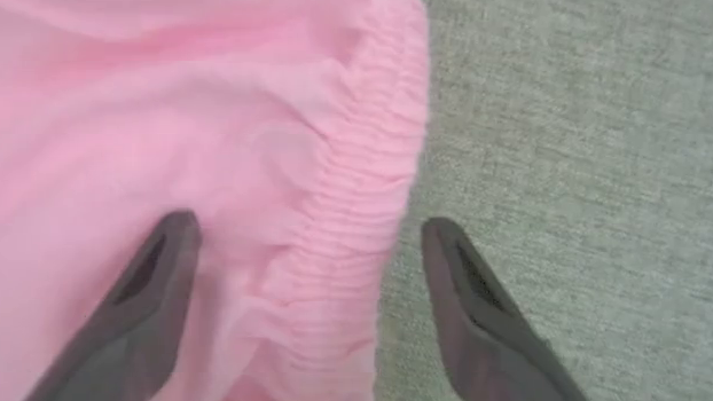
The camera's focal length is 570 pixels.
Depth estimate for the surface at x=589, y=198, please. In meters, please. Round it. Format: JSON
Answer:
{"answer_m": 0.13}
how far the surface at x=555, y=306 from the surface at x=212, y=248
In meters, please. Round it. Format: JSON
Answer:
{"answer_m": 0.07}
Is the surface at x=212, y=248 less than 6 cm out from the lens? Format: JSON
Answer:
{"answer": false}
